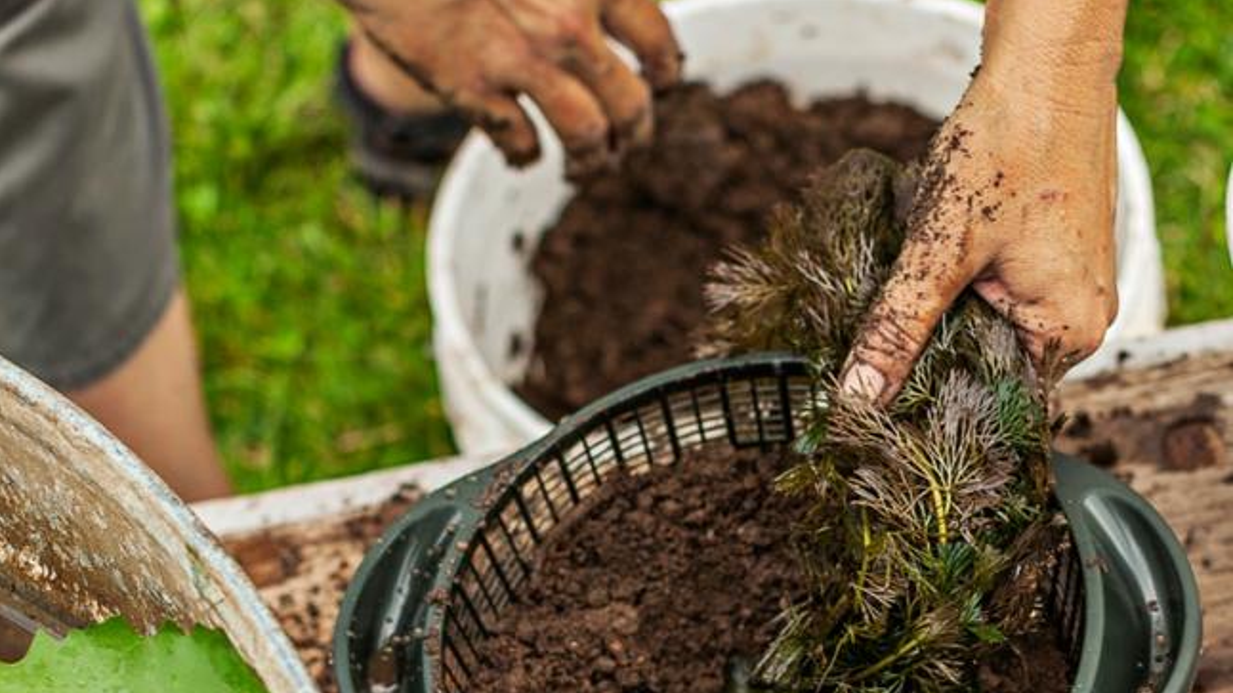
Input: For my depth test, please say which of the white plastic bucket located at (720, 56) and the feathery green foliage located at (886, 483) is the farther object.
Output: white plastic bucket
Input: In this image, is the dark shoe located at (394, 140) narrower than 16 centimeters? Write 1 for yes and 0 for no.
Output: 1
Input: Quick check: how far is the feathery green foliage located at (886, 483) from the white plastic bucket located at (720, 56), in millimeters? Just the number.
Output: 638
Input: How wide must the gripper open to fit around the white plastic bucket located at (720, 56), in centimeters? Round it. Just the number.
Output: 28
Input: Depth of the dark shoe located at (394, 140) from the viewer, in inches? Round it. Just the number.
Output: 62
